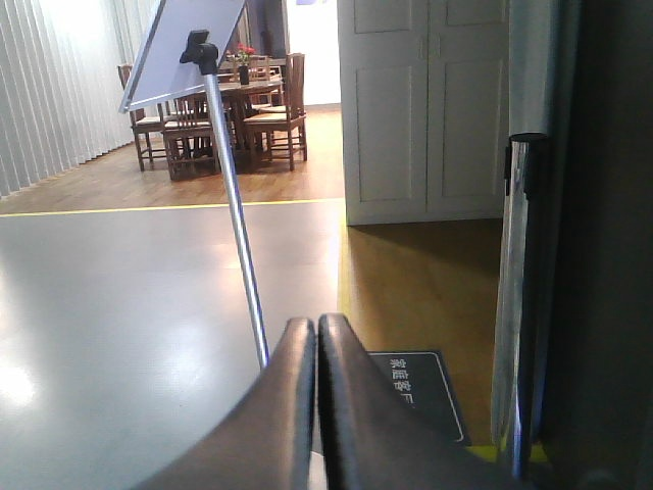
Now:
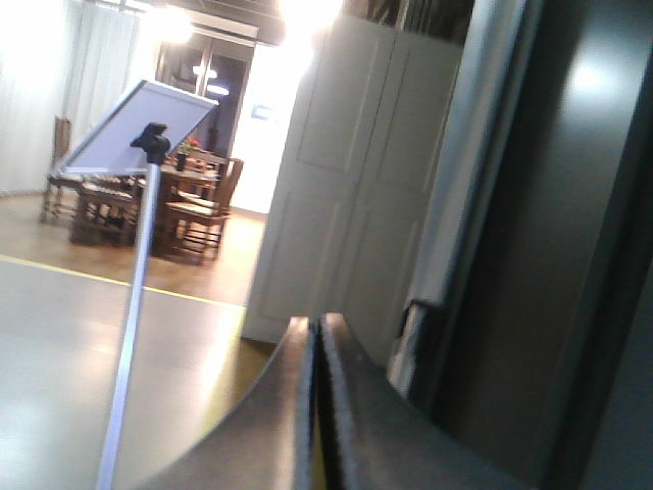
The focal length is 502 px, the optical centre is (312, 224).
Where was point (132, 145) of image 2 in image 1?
[182, 61]
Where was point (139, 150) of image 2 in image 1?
[190, 65]
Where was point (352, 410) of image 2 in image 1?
on the gripper
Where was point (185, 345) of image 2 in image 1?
[300, 245]
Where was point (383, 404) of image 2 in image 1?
on the gripper
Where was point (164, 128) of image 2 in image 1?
[206, 33]
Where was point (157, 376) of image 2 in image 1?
[284, 277]
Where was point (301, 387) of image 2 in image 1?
on the gripper
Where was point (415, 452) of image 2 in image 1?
on the gripper
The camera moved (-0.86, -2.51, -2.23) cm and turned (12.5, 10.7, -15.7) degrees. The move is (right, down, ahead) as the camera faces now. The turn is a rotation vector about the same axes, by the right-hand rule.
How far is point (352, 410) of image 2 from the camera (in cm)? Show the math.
In image 1: it moves with the camera, so can't triangulate
Depth by eye ≈ 7.7 cm
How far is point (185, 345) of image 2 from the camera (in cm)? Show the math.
In image 1: (300, 245)
Lens distortion: small
Without the rotation = (300, 245) rotated by (-12.5, -10.7, 15.7) degrees = (182, 341)
Parallax in y = 341 - 345 = -4 px, too small to triangulate
Depth by eye ≈ 274.5 cm
